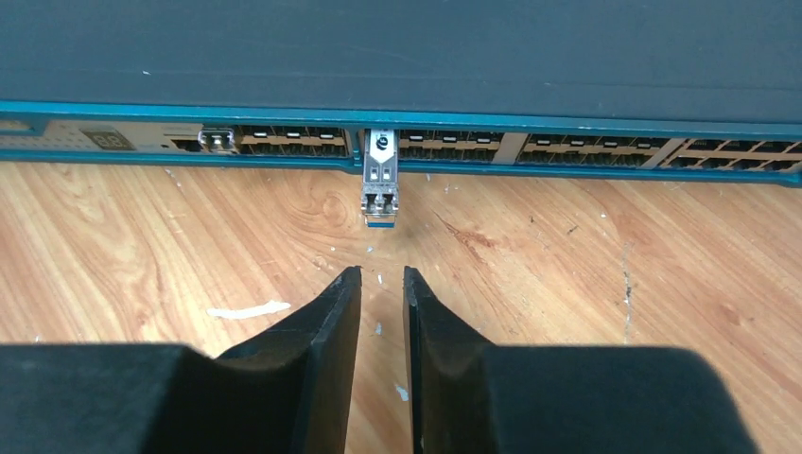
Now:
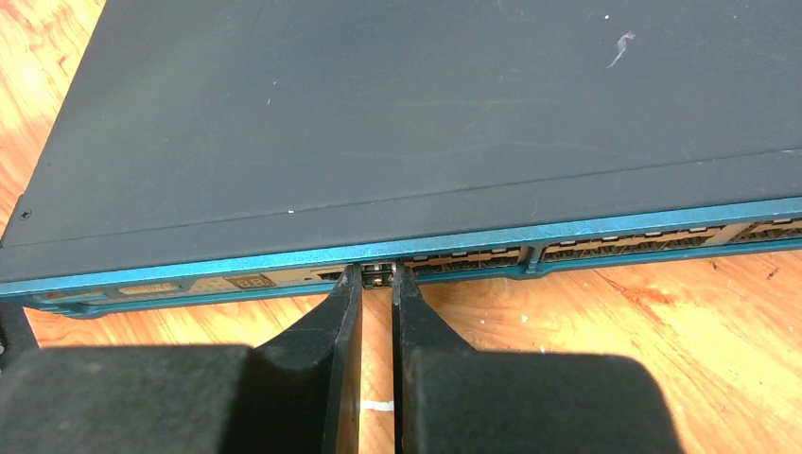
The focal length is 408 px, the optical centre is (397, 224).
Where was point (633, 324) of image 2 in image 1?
[457, 261]
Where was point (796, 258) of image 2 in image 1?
[591, 219]
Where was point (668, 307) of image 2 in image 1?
[488, 250]
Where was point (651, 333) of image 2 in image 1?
[470, 269]
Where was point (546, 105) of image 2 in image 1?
[404, 58]
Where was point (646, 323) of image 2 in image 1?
[468, 261]
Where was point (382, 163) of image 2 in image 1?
[248, 89]
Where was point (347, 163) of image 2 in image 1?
[215, 84]
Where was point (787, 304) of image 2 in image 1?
[576, 253]
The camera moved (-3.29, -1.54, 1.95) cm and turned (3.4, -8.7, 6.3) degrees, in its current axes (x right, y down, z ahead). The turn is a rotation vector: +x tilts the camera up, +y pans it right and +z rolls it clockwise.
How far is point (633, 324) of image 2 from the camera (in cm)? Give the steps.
Match in image 1: (457, 261)
Lens distortion: small
Without the rotation = (457, 261) rotated by (-3.4, 8.7, -6.3) degrees = (528, 277)
Disparity in x = 528 - 633 = -105 px
Pixels from centre = 528 - 397 = 131 px
Depth = (focal length · move right - pixels from centre · move ahead) / disparity = (408 · (-3.29) - 131 · 1.95) / (-105) = (-1342.32 - 255.45) / (-105) = -1597.77 / (-105) = 15.2 cm
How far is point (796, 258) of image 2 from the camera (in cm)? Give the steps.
Match in image 1: (591, 219)
Lens distortion: small
Without the rotation = (591, 219) rotated by (-3.4, 8.7, -6.3) degrees = (673, 217)
Disparity in x = 673 - 796 = -123 px
Pixels from centre = 673 - 397 = 276 px
Depth = (focal length · move right - pixels from centre · move ahead) / disparity = (408 · (-3.29) - 276 · 1.95) / (-123) = (-1342.32 - 538.2) / (-123) = -1880.52 / (-123) = 15.3 cm
